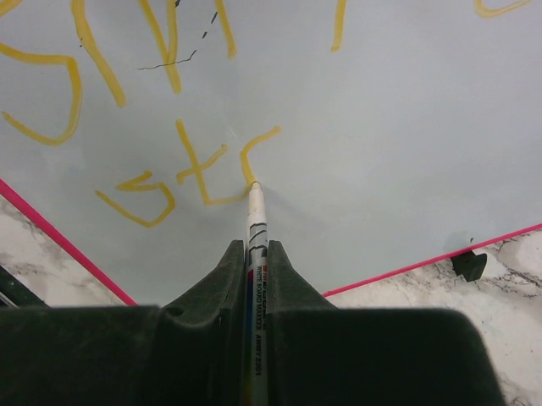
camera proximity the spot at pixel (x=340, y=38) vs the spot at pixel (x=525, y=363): The spot at pixel (x=340, y=38).
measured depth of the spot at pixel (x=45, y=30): 114 mm.
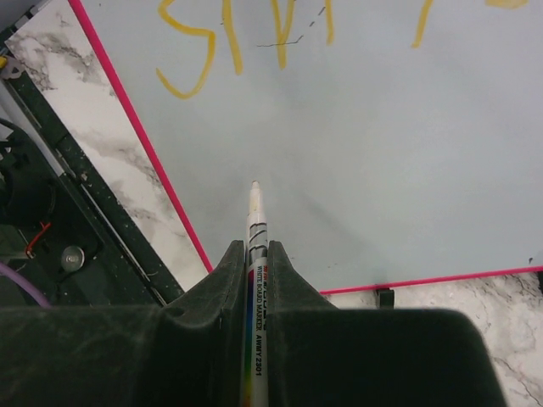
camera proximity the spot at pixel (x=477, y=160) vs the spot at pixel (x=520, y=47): The spot at pixel (x=520, y=47).
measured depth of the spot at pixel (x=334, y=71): 183 mm.
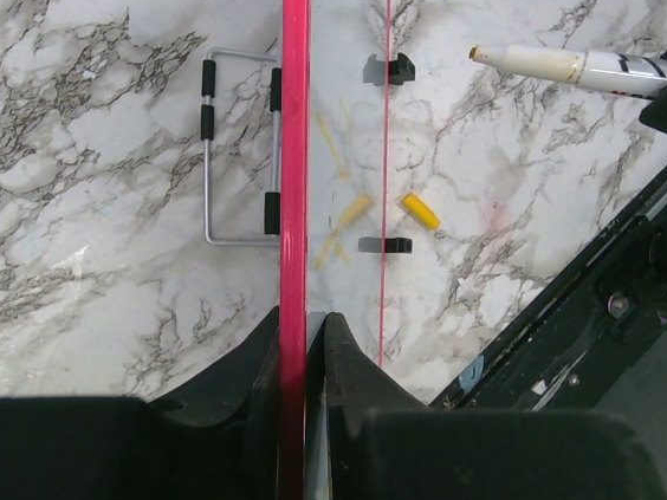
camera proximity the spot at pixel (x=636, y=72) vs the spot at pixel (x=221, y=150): The spot at pixel (x=636, y=72).
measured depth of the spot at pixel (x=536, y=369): 489 mm.
